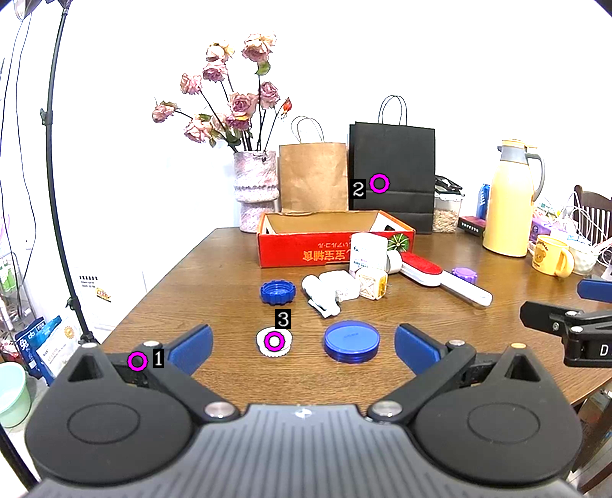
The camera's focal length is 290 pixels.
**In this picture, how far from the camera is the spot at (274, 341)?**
Approximately 12.6 inches.

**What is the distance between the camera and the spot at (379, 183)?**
It's about 31.0 inches away.

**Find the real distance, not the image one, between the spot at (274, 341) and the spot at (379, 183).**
Best guess: 24.1 inches.

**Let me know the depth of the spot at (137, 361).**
Somewhere near 3.1 inches.

